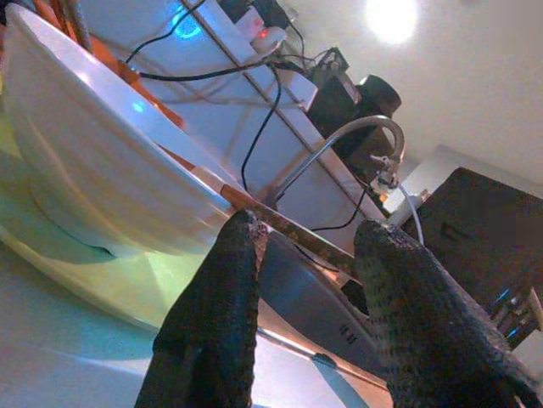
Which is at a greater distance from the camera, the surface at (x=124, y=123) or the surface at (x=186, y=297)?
the surface at (x=124, y=123)
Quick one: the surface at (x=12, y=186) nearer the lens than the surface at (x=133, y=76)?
yes
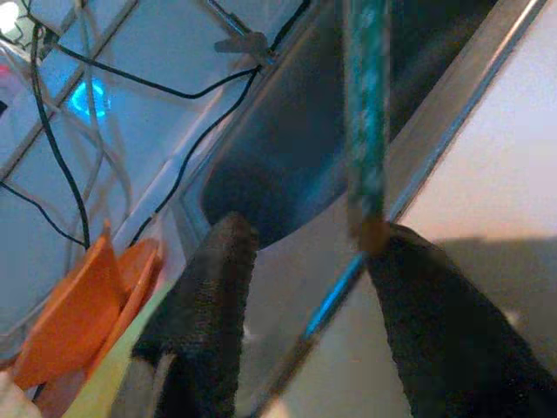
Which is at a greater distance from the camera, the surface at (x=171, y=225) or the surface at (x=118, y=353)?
the surface at (x=171, y=225)
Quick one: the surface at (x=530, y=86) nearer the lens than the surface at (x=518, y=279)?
no
